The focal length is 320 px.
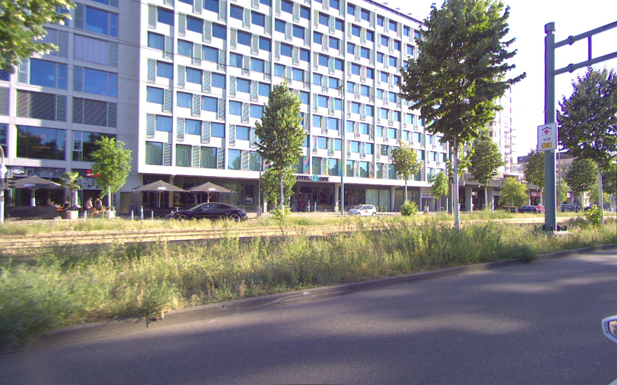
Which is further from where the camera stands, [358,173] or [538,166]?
[358,173]

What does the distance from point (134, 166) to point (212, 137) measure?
8.75 meters

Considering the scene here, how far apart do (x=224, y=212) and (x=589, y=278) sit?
14742 mm

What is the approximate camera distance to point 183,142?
35259 mm

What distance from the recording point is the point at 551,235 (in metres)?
9.32

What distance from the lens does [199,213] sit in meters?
18.4

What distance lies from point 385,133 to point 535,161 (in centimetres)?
2178

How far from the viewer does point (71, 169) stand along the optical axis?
26863 millimetres

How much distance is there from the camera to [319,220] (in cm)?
1734

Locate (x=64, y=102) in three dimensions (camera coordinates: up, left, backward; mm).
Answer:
(8807, 24377, -31315)

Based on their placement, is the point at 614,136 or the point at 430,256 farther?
the point at 614,136

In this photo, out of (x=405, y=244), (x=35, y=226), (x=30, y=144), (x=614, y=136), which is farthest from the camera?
(x=30, y=144)

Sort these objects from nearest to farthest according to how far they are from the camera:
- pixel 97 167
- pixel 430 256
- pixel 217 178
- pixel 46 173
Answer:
pixel 430 256 → pixel 97 167 → pixel 46 173 → pixel 217 178

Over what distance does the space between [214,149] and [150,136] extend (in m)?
6.73

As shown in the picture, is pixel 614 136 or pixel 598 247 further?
pixel 614 136

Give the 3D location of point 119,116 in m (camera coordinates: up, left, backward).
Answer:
(8.01, 20.30, -33.61)

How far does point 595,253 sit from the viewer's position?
8644mm

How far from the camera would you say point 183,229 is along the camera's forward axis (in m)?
13.1

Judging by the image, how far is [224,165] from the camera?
3716 centimetres

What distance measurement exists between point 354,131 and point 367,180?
737cm

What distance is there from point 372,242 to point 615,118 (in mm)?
12824

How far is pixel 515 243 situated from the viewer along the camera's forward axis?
842cm

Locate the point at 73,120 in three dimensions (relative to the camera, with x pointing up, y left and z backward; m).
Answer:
(7.23, 23.83, -31.81)
